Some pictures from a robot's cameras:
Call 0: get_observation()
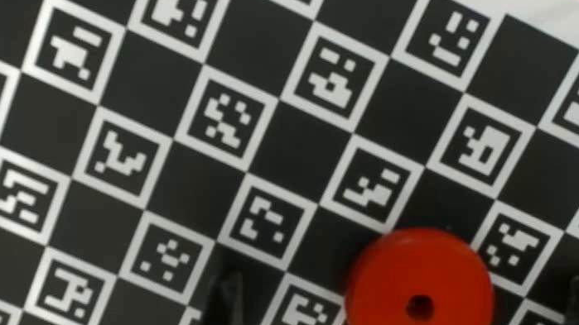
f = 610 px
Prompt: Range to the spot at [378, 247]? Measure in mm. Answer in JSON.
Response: {"estimate_mm": 149}

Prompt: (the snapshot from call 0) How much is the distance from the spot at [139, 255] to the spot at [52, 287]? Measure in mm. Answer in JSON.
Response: {"estimate_mm": 25}

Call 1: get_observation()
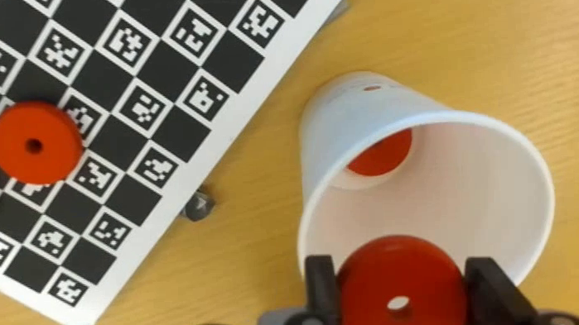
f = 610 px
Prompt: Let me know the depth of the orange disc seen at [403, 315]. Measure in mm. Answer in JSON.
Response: {"estimate_mm": 163}

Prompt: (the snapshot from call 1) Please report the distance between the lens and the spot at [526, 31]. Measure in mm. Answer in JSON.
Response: {"estimate_mm": 297}

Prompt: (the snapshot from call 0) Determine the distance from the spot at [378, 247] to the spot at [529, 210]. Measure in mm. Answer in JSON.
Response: {"estimate_mm": 40}

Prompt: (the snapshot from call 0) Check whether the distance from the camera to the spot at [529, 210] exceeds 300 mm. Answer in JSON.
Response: {"estimate": false}

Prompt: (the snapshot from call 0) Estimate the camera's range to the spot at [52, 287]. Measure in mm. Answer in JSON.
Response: {"estimate_mm": 160}

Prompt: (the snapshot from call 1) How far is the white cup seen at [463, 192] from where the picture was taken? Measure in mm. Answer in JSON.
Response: {"estimate_mm": 258}

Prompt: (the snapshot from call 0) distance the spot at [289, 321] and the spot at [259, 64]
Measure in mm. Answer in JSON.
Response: {"estimate_mm": 67}

